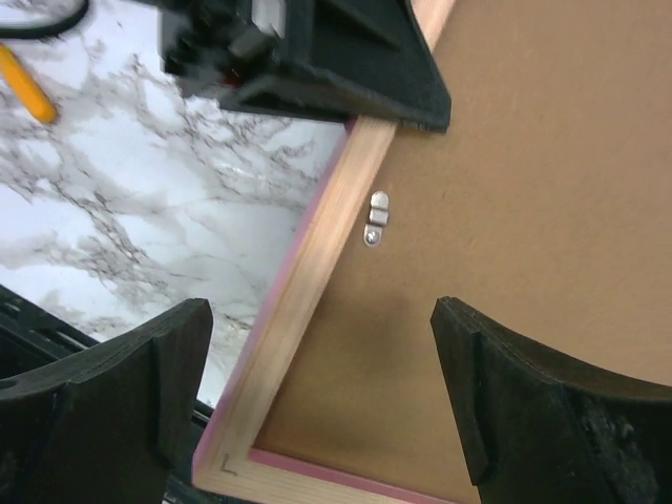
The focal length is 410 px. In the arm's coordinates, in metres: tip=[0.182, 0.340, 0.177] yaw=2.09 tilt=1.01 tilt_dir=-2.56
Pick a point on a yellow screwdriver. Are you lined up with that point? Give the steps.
Yellow screwdriver: pixel (34, 99)
Where the gripper would land if lowered vertically: (328, 308)
Error right in the image ≈ -0.258 m
Error up in the image ≈ 0.174 m
Image right, in the arm's axes = (cos(yaw), sin(yaw)) = (cos(2.09), sin(2.09)) = (-0.496, 0.868)
Image up, in the arm's axes = (-sin(yaw), cos(yaw)) = (-0.868, -0.496)
Move = error right × image right + error up × image up = -0.258 × (-0.496, 0.868) + 0.174 × (-0.868, -0.496) = (-0.023, -0.310) m
New position = tip + move = (0.182, 0.340) + (-0.023, -0.310) = (0.159, 0.030) m
Distance to move = √((-0.023)² + (-0.310)²) = 0.311 m
Lined up (within 0.02 m)? 0.311 ≥ 0.02, so no
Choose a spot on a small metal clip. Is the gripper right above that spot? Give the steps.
Small metal clip: pixel (379, 214)
Where the gripper would land if lowered vertically: (328, 308)
Error right in the image ≈ 0.022 m
Error up in the image ≈ 0.038 m
Image right, in the arm's axes = (cos(yaw), sin(yaw)) = (cos(2.09), sin(2.09)) = (-0.496, 0.868)
Image up, in the arm's axes = (-sin(yaw), cos(yaw)) = (-0.868, -0.496)
Move = error right × image right + error up × image up = 0.022 × (-0.496, 0.868) + 0.038 × (-0.868, -0.496) = (-0.044, 0.000) m
New position = tip + move = (0.182, 0.340) + (-0.044, 0.000) = (0.138, 0.340) m
Distance to move = √((-0.044)² + 0.000²) = 0.044 m
Lined up (within 0.02 m)? 0.044 ≥ 0.02, so no
